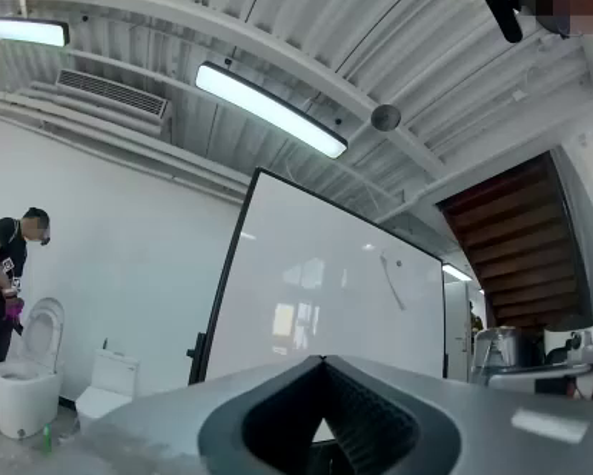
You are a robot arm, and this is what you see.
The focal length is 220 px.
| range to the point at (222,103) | 1.5 meters |
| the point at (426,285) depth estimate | 1.0 meters |
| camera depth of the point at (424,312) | 0.9 meters |
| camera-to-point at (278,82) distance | 1.4 meters |
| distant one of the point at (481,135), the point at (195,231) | the point at (195,231) |
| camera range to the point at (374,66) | 1.2 meters |
